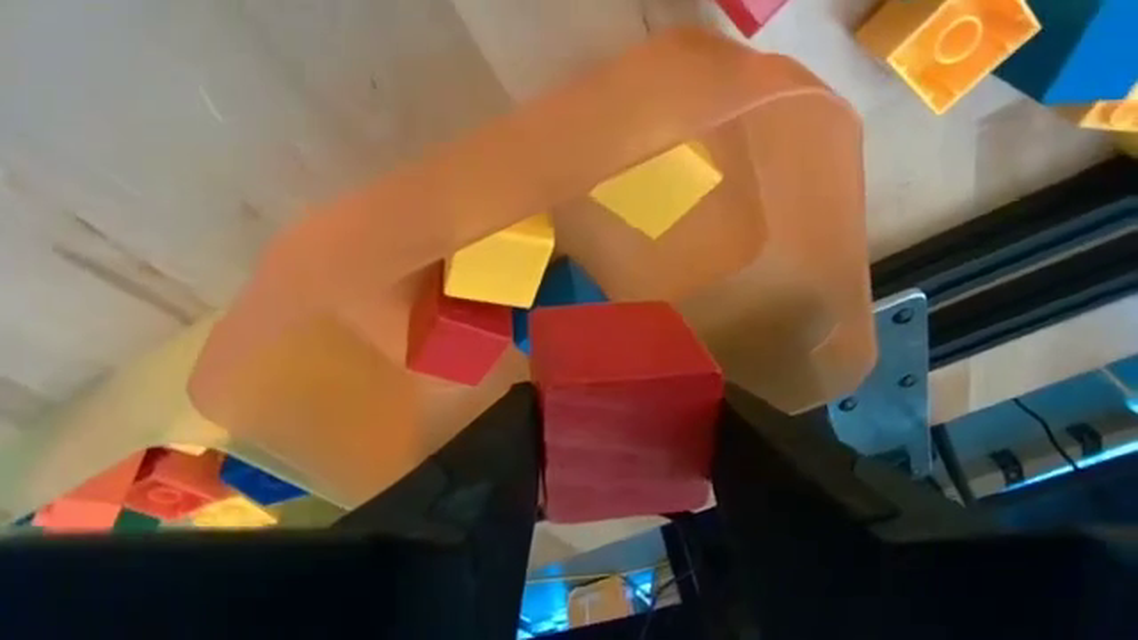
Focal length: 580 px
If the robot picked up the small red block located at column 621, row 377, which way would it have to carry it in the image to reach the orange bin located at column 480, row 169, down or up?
up
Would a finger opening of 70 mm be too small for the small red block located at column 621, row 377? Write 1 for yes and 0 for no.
0
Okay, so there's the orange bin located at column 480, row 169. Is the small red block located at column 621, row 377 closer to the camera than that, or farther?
closer
